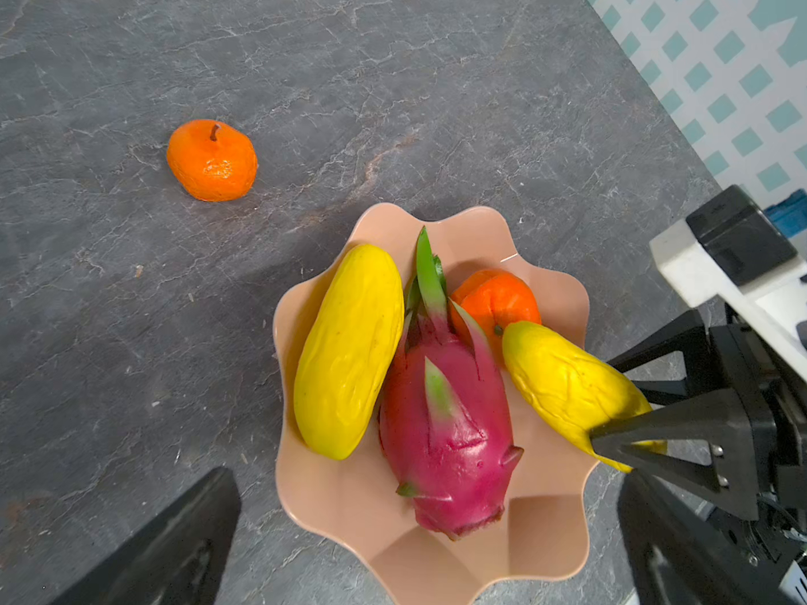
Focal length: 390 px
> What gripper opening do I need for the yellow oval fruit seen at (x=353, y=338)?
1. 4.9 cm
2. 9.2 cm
1
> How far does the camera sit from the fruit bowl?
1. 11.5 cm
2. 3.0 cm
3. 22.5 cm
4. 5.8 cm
3
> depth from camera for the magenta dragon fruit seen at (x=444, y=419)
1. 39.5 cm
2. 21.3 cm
2
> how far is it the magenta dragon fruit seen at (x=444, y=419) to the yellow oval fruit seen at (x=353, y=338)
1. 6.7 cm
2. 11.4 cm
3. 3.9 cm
1
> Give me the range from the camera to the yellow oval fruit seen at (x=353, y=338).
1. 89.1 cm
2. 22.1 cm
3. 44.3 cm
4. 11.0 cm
2
